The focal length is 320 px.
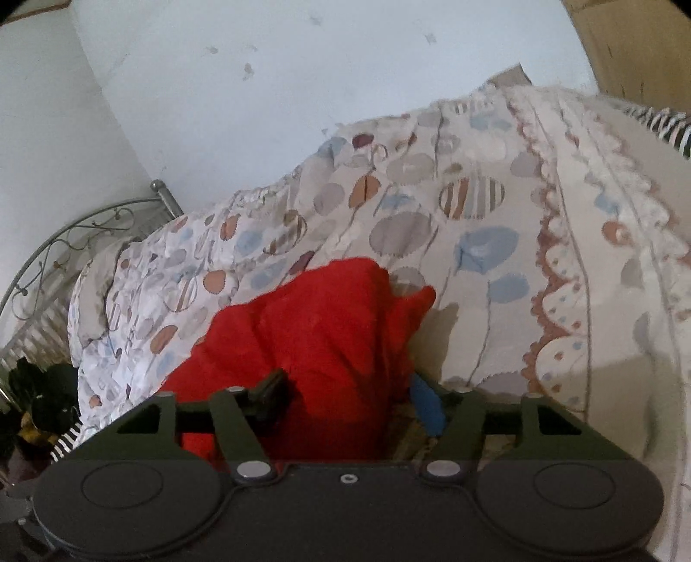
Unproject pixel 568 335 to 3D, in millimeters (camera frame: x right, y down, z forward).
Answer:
(132, 22, 162)

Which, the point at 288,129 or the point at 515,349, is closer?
the point at 515,349

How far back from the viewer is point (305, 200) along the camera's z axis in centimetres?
54.1

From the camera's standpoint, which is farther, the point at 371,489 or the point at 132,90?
the point at 132,90

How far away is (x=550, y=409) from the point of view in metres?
0.076

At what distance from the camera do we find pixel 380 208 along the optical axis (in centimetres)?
40.1

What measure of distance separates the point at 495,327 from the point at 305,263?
0.908ft

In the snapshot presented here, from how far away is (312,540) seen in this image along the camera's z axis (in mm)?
39

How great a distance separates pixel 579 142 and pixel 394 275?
11.48 inches

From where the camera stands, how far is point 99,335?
755mm

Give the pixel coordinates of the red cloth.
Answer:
(310, 328)

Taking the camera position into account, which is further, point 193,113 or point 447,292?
point 193,113

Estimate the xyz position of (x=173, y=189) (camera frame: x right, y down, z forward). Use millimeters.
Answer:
(-1105, -682, 1740)

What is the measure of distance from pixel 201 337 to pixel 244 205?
30.8 cm

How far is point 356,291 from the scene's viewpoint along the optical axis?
178 millimetres

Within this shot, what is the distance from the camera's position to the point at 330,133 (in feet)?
4.350

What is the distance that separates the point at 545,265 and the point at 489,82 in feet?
3.199

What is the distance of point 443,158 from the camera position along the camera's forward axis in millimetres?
417
